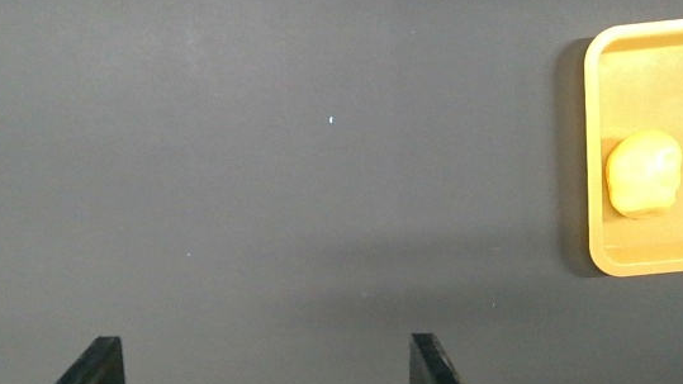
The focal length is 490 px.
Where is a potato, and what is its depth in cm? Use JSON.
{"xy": [644, 172], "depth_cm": 48.5}
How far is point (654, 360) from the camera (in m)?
0.562
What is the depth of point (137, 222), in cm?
54.6
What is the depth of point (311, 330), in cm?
56.0
